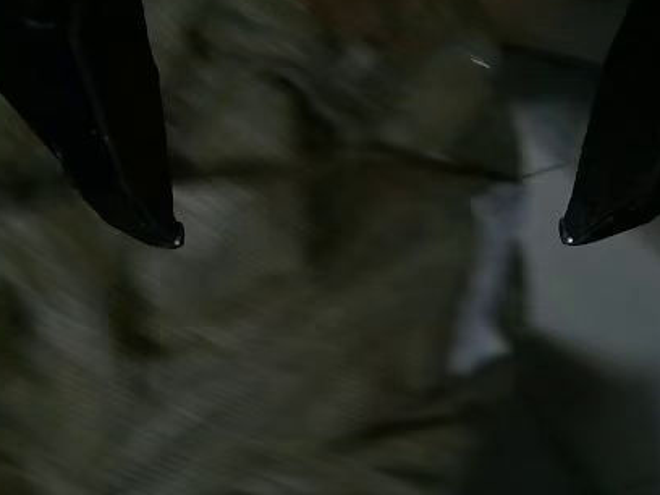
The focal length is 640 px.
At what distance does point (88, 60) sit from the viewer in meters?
0.07

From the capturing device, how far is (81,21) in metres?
0.07

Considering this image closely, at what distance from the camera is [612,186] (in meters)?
0.10

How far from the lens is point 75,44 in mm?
71

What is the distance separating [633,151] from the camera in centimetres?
9.4
